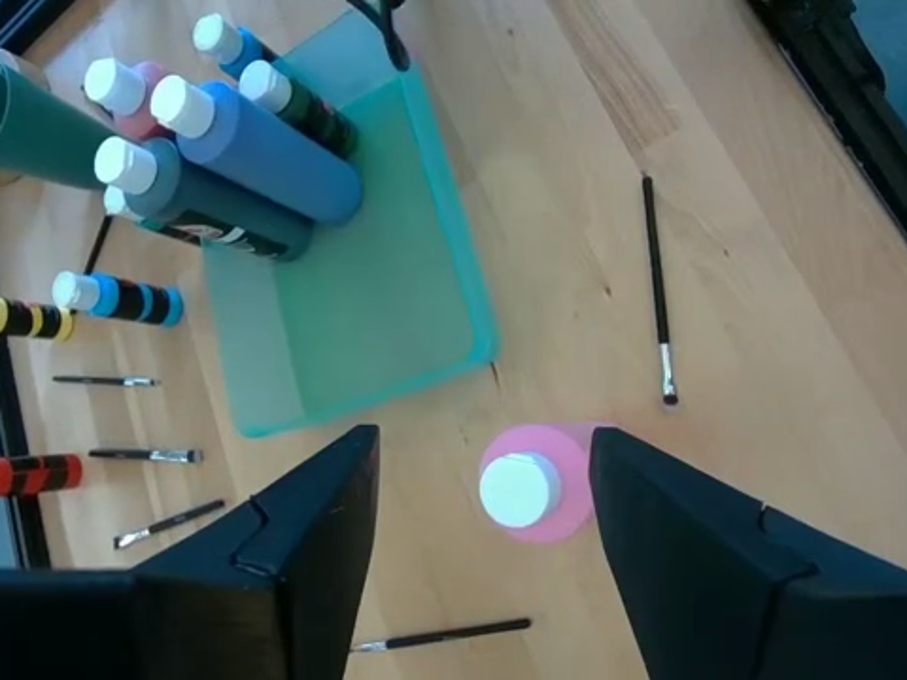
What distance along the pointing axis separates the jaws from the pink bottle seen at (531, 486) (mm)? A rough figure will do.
99 mm
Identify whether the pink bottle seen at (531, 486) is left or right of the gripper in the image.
Right
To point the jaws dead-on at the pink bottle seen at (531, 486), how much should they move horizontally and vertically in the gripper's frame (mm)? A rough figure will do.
28 mm to the right; 71 mm down
